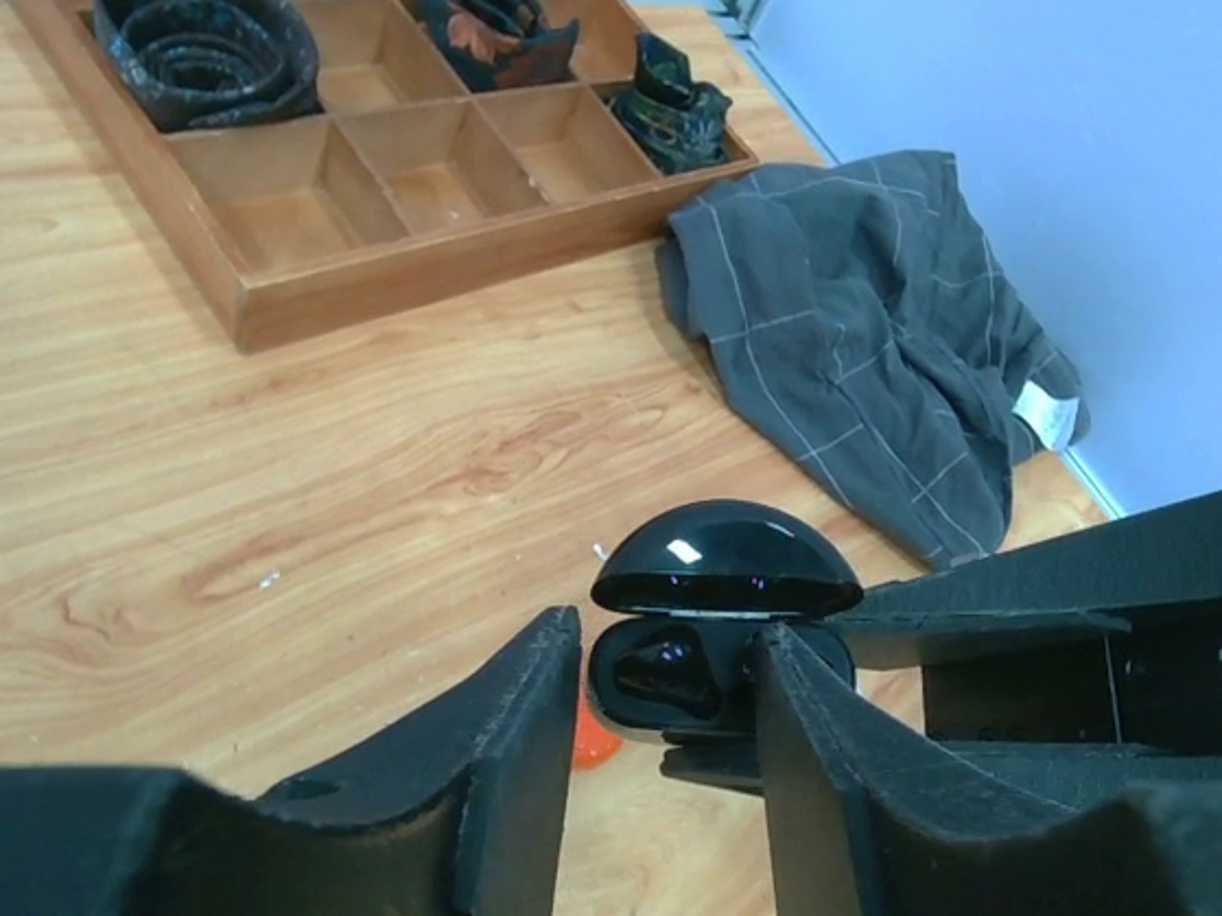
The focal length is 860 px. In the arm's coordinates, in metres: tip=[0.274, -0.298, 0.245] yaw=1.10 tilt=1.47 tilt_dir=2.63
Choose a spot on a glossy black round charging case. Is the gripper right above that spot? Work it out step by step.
Glossy black round charging case: at (713, 569)
Spot straight below the gripper: (432, 885)
Gap right in the picture: about 0.003 m
Gap up in the picture: about 0.007 m
Picture right, in the arm's axes = (cos(yaw), sin(yaw)) = (cos(1.10), sin(1.10)) = (0.454, 0.891)
Picture up, in the arm's axes = (-sin(yaw), cos(yaw)) = (-0.891, 0.454)
Move = gap right * picture right + gap up * picture up = 0.003 * (0.454, 0.891) + 0.007 * (-0.891, 0.454) = (-0.005, 0.006) m
Goal = tip + move = (0.274, -0.298) + (-0.005, 0.006) = (0.269, -0.292) m
Distance to move = sqrt((-0.005)^2 + 0.006^2) = 0.008 m
Lined up (within 0.02 m)? 0.008 < 0.02, so yes
